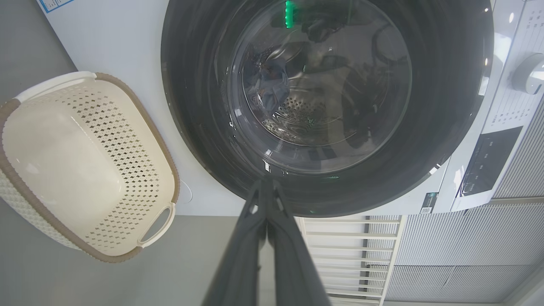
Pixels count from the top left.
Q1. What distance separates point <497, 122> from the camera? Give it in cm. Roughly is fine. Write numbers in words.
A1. Thirty-one centimetres.

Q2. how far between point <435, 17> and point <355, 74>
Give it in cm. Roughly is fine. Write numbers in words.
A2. Twelve centimetres.

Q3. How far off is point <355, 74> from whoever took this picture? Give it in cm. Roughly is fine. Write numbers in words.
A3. Thirty-three centimetres.

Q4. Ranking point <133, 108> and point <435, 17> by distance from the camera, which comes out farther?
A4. Point <133, 108>.

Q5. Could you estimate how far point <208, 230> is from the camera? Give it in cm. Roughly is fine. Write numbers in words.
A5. Seventy-nine centimetres.

